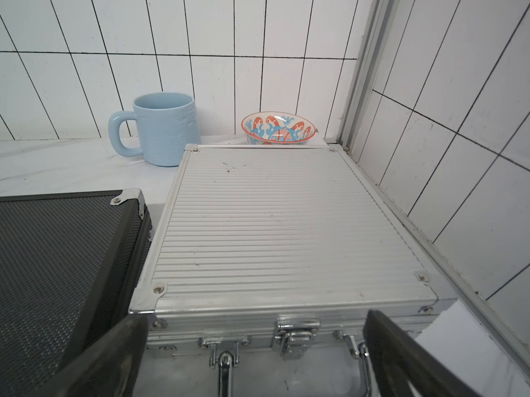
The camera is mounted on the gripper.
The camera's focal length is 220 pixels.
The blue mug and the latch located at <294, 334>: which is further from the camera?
blue mug
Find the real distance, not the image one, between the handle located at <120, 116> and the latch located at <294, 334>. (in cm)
33.9
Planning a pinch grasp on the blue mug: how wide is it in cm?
12.6
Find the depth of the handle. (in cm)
31.9
